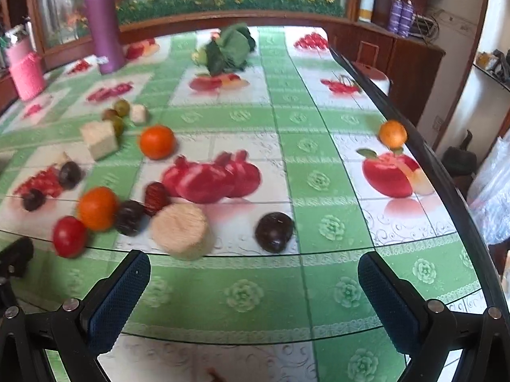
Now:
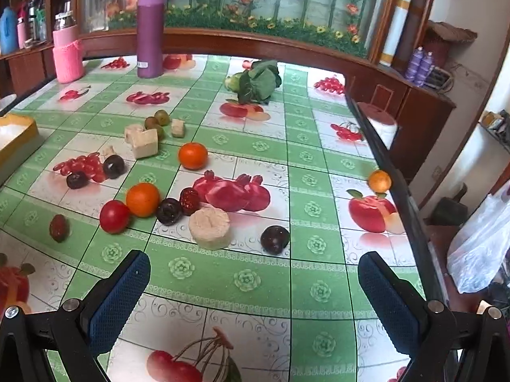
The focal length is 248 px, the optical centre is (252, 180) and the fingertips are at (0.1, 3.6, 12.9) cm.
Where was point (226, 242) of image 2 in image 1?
[207, 246]
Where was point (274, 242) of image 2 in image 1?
[272, 235]
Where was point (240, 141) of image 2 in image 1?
[216, 115]
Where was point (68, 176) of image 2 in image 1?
[25, 198]
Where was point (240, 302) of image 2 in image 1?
[239, 329]
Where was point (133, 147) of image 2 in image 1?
[89, 147]
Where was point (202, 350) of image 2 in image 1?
out of view
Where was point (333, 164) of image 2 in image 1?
[332, 122]
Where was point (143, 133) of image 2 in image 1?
[95, 128]
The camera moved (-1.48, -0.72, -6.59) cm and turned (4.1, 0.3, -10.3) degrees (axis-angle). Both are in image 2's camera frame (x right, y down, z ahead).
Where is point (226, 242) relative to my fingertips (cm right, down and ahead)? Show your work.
In image 1: (207, 246)
Lens distortion: small
Without the rotation = (207, 246) rotated by (-4.1, -0.3, 10.3) degrees = (192, 256)
Disparity in x = 192 - 226 = -34 px
Pixels from centre = 192 - 252 = -60 px
Depth = (focal length * move right - pixels from centre * move ahead) / disparity = (248 * (-1.48) - (-60) * (-6.59)) / (-34) = (-367.04 - 395.4) / (-34) = -762.44 / (-34) = 22.4 cm
Right of the camera = (x - centre x) * depth / focal length = (226 - 252) * 22.4 / 248 = -2.3 cm
Down from the camera = (y - centre y) * depth / focal length = (242 - 180) * 22.4 / 248 = 5.6 cm
Offset = (right, down, depth) - fingertips = (-2.3, 5.6, 22.4) - (0.1, 3.6, 12.9) = (-2.4, 2.0, 9.5) cm
Would the fingertips close on that exact spot? no
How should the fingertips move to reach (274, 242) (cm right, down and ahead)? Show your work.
In image 1: (272, 235)
Lens distortion: small
Without the rotation = (272, 235) rotated by (-4.1, -0.3, 10.3) degrees = (259, 256)
Disparity in x = 259 - 274 = -15 px
Pixels from centre = 259 - 252 = 7 px
Depth = (focal length * move right - pixels from centre * move ahead) / disparity = (248 * (-1.48) - 7 * (-6.59)) / (-15) = (-367.04 - (-46.13)) / (-15) = -320.91 / (-15) = 21.4 cm
Right of the camera = (x - centre x) * depth / focal length = (274 - 252) * 21.4 / 248 = 1.9 cm
Down from the camera = (y - centre y) * depth / focal length = (242 - 180) * 21.4 / 248 = 5.3 cm
Offset = (right, down, depth) - fingertips = (1.9, 5.3, 21.4) - (0.1, 3.6, 12.9) = (1.8, 1.7, 8.5) cm
Would the fingertips close on that exact spot? no
